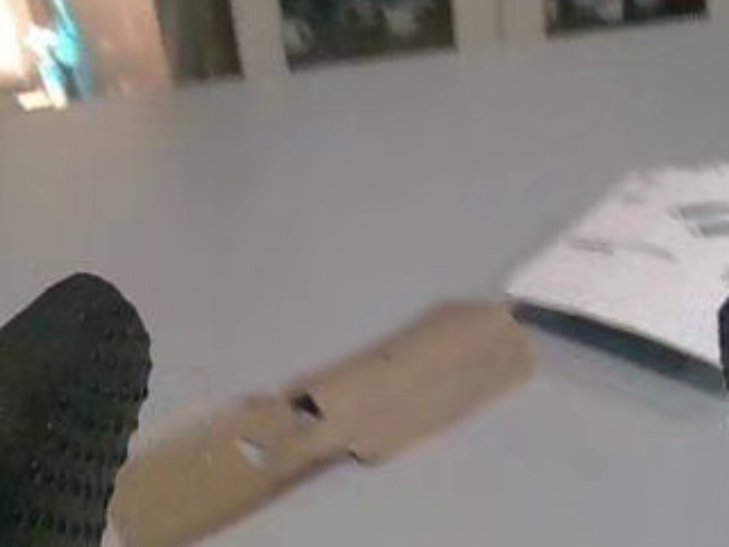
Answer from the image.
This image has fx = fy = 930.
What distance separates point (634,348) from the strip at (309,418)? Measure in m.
0.124
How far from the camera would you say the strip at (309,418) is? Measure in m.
0.321
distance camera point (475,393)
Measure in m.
0.330
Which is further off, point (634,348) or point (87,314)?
point (634,348)
